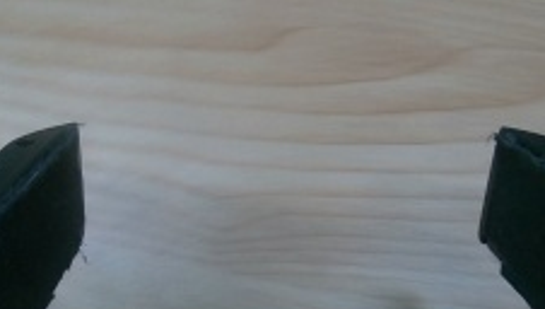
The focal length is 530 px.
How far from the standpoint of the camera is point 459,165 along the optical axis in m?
0.143

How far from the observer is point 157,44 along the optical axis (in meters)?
0.166

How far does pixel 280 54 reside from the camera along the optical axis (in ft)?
0.543

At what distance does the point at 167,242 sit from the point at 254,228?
2.1 centimetres

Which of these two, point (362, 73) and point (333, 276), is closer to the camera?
point (333, 276)

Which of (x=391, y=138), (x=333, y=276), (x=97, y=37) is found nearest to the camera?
(x=333, y=276)

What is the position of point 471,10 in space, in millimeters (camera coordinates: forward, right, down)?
(181, 67, -49)

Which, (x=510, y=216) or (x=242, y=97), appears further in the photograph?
(x=242, y=97)

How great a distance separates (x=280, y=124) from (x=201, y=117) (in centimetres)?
2.3

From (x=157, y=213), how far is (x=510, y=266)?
0.079 meters

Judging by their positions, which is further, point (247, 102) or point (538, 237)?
point (247, 102)

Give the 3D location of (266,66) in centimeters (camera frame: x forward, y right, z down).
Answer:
(16.2, -0.2, -2.7)

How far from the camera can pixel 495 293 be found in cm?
12.2

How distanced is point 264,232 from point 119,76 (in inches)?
2.70

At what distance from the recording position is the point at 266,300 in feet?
0.389

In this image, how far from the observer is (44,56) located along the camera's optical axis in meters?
0.162

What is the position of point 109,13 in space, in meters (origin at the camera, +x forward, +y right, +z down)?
(0.175, -0.056, -0.049)

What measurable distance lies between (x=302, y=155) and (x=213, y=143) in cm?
2.4

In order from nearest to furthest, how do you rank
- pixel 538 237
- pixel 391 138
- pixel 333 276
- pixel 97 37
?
pixel 538 237 → pixel 333 276 → pixel 391 138 → pixel 97 37

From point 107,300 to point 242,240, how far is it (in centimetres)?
3.4

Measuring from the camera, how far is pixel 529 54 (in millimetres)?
169

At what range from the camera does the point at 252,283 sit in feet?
0.396

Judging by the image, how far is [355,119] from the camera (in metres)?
0.150
